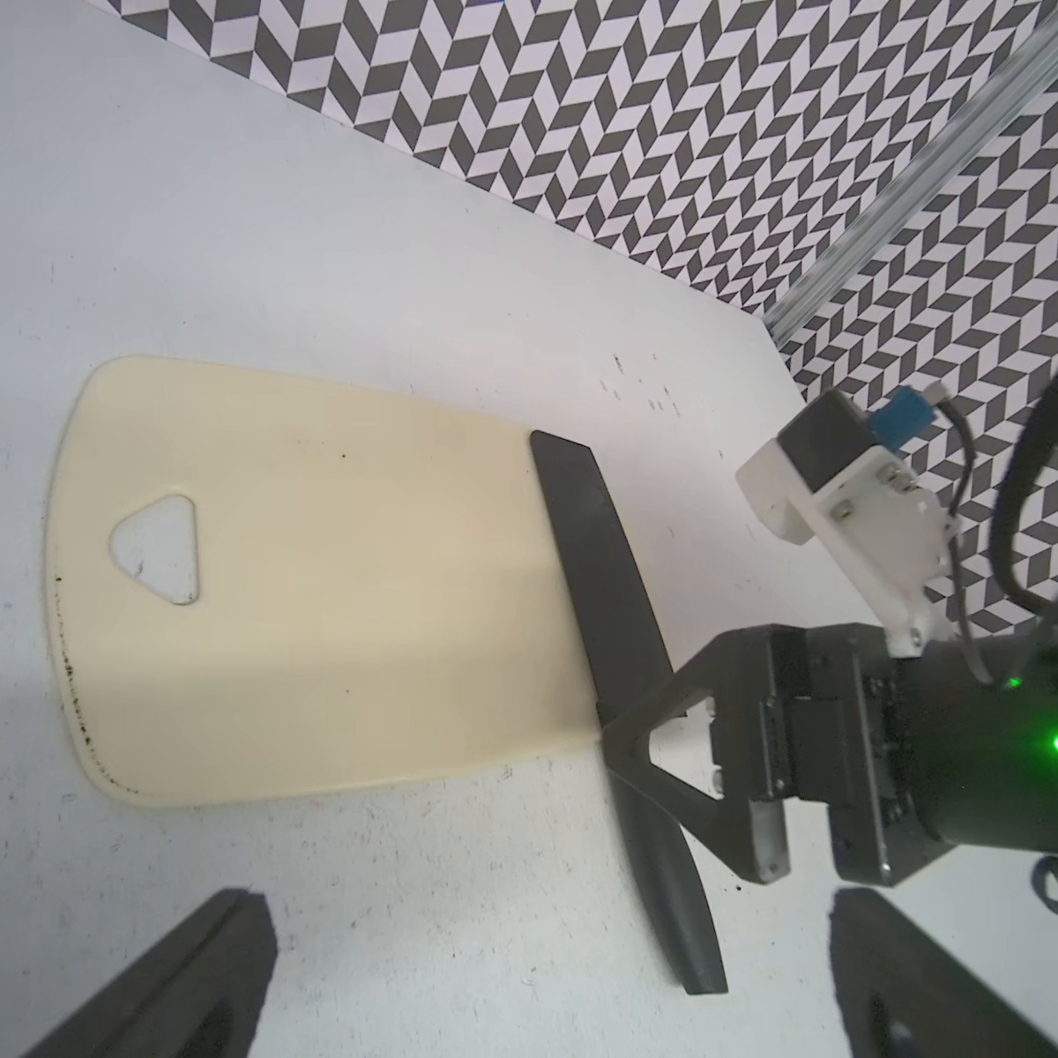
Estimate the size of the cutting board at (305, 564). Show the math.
Physical size ≈ 24.9 cm
Edge pixels: (46, 598), (551, 532)
Apparent size = √((551 - 46)² + (598 - 532)²) = 509 px
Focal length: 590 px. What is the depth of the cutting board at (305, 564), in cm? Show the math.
Depth = focal length × physical size / apparent size = 590 × 24.9 / 509 = 28.9 cm
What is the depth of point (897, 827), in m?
0.169
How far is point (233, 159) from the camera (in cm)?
39.1
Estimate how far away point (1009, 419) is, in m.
0.626
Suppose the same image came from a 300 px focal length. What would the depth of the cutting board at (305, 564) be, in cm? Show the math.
Depth = focal length × physical size / apparent size = 300 × 24.9 / 509 = 14.7 cm
